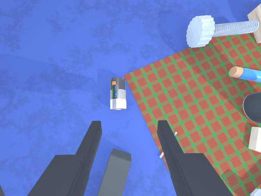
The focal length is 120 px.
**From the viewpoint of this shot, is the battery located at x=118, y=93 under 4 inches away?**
No.

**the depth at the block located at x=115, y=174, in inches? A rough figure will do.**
6

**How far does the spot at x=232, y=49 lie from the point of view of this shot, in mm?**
224

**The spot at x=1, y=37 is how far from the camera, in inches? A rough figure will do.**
9

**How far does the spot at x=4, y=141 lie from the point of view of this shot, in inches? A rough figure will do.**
7

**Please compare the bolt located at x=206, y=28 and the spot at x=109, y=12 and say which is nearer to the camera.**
bolt located at x=206, y=28

